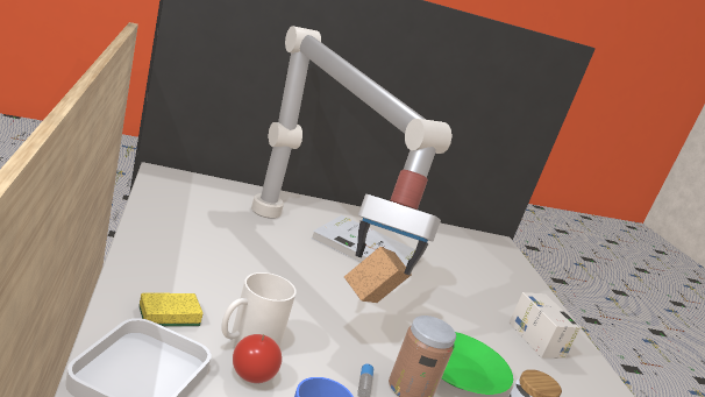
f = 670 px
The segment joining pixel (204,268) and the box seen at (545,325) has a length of 0.68 metres.
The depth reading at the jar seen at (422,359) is 1.05 metres.
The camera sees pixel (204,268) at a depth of 1.28 metres.
